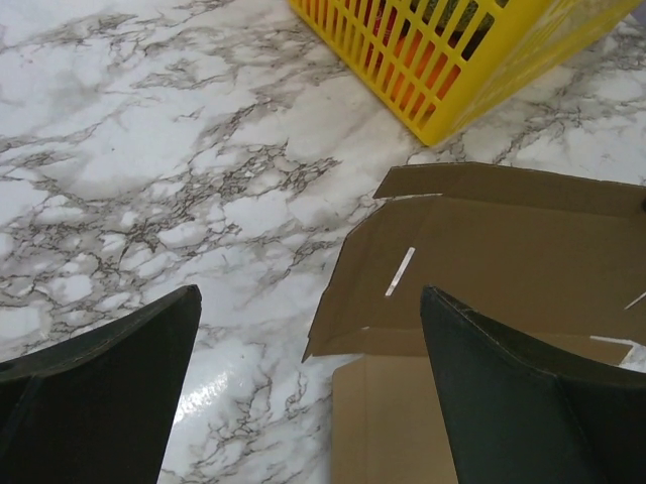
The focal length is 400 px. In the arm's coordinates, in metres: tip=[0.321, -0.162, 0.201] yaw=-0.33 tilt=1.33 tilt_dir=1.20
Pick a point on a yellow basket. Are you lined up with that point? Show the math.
Yellow basket: at (440, 59)
Spot straight below the gripper: (281, 370)
Gap right in the image ≈ 0.115 m
Gap up in the image ≈ 0.239 m
Image right, in the arm's axes = (cos(yaw), sin(yaw)) = (cos(-0.33), sin(-0.33)) = (0.946, -0.324)
Image up, in the arm's axes = (-sin(yaw), cos(yaw)) = (0.324, 0.946)
Move = gap right × image right + gap up × image up = 0.115 × (0.946, -0.324) + 0.239 × (0.324, 0.946) = (0.186, 0.189) m
Goal = tip + move = (0.321, -0.162) + (0.186, 0.189) = (0.507, 0.027) m
Length of the move = √(0.186² + 0.189²) = 0.265 m
Lined up (within 0.02 m)? 0.265 ≥ 0.02, so no
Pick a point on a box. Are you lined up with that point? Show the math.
Box: at (515, 241)
Spot straight below the gripper: (281, 370)
Gap right in the image ≈ 0.126 m
Gap up in the image ≈ 0.056 m
Image right, in the arm's axes = (cos(yaw), sin(yaw)) = (cos(-0.33), sin(-0.33)) = (0.946, -0.324)
Image up, in the arm's axes = (-sin(yaw), cos(yaw)) = (0.324, 0.946)
Move = gap right × image right + gap up × image up = 0.126 × (0.946, -0.324) + 0.056 × (0.324, 0.946) = (0.137, 0.012) m
Goal = tip + move = (0.321, -0.162) + (0.137, 0.012) = (0.458, -0.150) m
Length of the move = √(0.137² + 0.012²) = 0.138 m
Lined up (within 0.02 m)? 0.138 ≥ 0.02, so no
